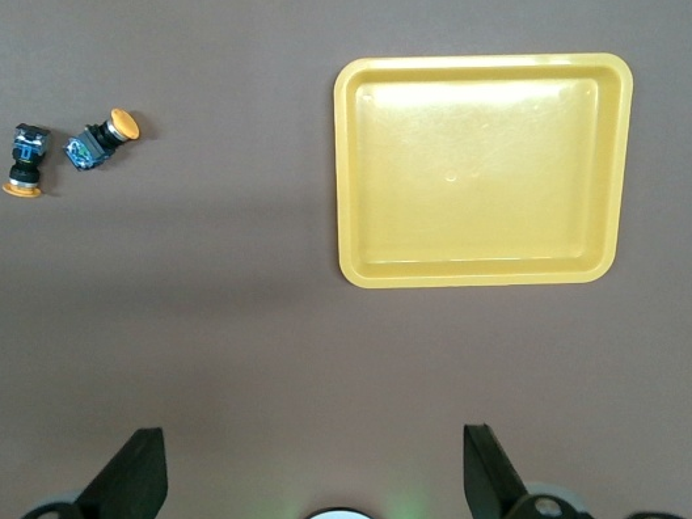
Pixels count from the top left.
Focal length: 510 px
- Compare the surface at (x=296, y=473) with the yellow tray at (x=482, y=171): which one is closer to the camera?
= yellow tray at (x=482, y=171)
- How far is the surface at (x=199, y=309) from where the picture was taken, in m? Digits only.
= 0.654
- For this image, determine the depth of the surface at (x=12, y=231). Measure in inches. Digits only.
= 24.8
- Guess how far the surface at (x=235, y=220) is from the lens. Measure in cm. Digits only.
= 62.4
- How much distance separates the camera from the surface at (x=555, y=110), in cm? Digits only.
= 58.7
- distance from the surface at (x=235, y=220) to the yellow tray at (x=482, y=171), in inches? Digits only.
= 12.1
